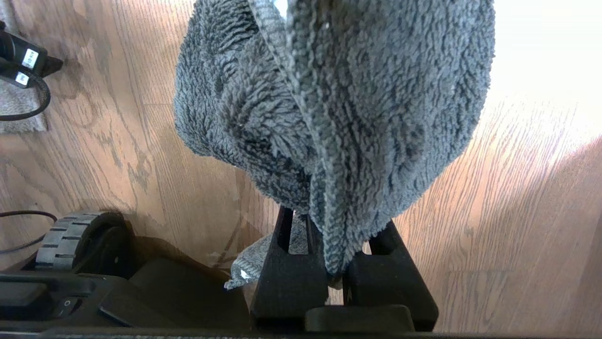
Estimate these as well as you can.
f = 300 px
Depth-wise, the base wheel seen at <70, 236> exceeds pixel <14, 68> by seven centimetres.
The camera is separated from pixel <446, 252> by fifty-four centimetres.
The range from the camera to pixel <139, 86> is forty-two centimetres.
The range from the camera to pixel <73, 77> is forty-two centimetres.
Pixel <116, 147> is at a depth of forty-six centimetres.
